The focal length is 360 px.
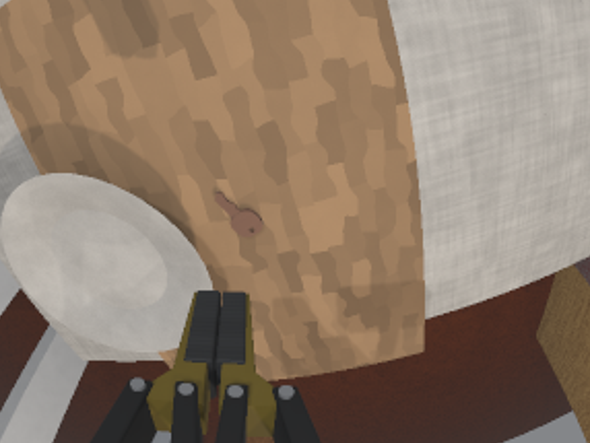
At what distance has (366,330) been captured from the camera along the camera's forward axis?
30.0cm

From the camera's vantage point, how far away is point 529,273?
27.5 centimetres

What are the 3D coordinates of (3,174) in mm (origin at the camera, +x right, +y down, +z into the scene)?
(-219, -27, 208)

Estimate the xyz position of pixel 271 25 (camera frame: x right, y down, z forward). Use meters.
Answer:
(-0.011, -0.099, 0.164)

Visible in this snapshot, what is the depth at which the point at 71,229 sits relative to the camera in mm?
231

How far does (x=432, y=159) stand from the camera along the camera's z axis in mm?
211

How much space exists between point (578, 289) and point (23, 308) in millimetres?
3051

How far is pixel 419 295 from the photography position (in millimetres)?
278

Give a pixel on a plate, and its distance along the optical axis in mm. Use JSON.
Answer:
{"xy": [102, 260], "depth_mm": 247}

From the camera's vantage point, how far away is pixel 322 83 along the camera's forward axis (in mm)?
182

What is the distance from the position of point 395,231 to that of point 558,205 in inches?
5.60

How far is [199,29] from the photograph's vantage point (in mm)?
163

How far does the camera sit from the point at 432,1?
15.7 cm

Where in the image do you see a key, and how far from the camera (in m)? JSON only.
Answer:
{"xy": [240, 217], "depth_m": 0.226}
